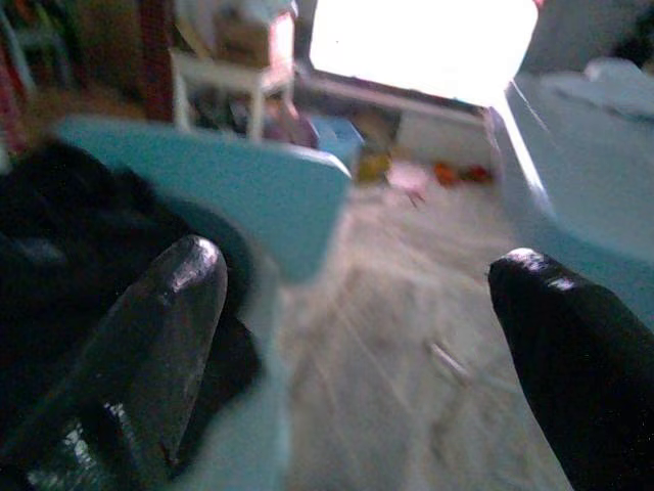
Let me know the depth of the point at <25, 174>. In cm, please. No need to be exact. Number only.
34
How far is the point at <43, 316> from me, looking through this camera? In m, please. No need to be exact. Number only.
0.23
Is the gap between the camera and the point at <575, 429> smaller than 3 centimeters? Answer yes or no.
no
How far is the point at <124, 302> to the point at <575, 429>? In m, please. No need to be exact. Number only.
0.08
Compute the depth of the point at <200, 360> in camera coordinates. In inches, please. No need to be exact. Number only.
3
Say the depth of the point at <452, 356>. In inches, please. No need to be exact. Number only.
44
